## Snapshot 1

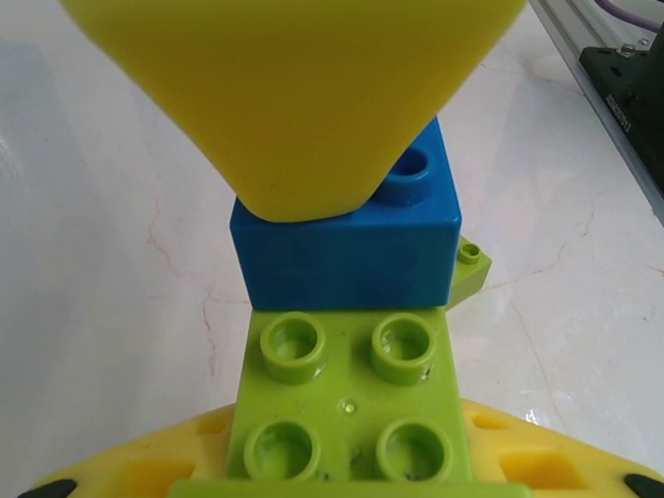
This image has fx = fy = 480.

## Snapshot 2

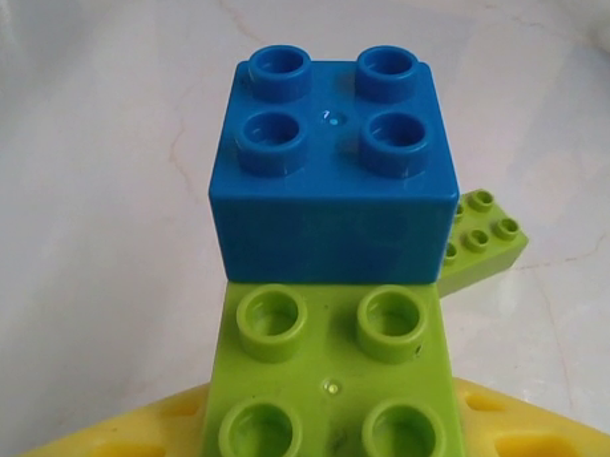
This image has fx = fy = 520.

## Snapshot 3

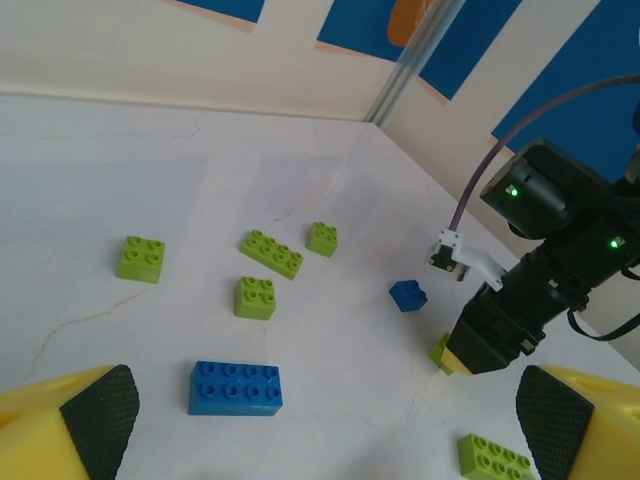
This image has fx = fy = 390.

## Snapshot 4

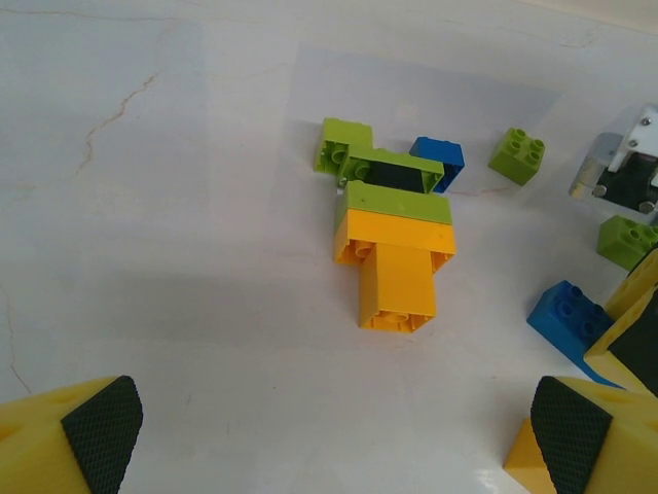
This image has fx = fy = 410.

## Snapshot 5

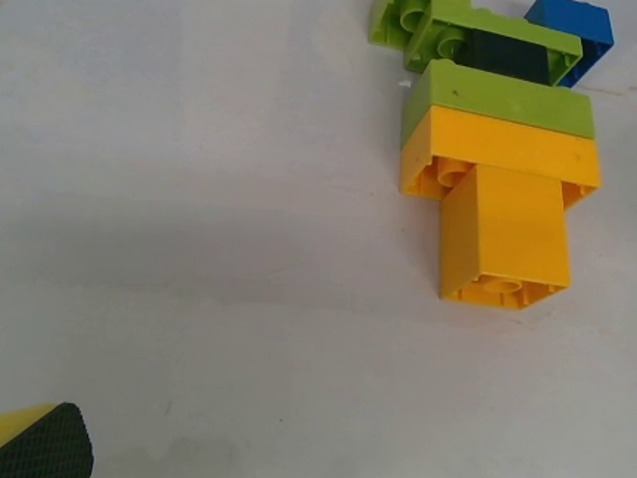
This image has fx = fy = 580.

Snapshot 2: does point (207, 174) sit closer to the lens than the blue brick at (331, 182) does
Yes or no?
no

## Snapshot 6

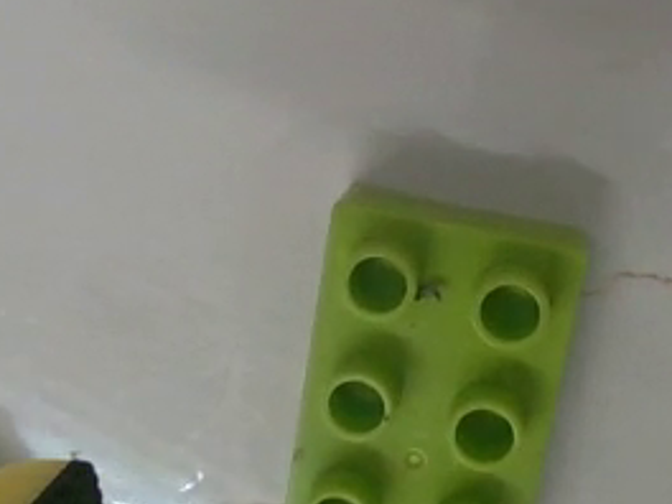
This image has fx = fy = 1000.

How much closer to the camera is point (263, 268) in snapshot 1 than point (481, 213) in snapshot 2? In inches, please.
5.7 inches

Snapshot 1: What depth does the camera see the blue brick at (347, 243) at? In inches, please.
2.6 inches

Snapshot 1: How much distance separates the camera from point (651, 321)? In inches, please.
8.3 inches

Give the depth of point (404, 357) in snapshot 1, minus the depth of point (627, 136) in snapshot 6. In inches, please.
-2.1 inches

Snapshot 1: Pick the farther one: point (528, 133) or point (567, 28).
point (567, 28)

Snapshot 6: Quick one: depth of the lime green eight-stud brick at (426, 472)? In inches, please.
5.3 inches

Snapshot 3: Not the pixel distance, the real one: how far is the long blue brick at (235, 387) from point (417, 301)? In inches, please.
9.8 inches

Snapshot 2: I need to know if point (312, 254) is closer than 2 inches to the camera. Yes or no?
no

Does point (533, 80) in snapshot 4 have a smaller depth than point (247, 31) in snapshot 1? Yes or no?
no

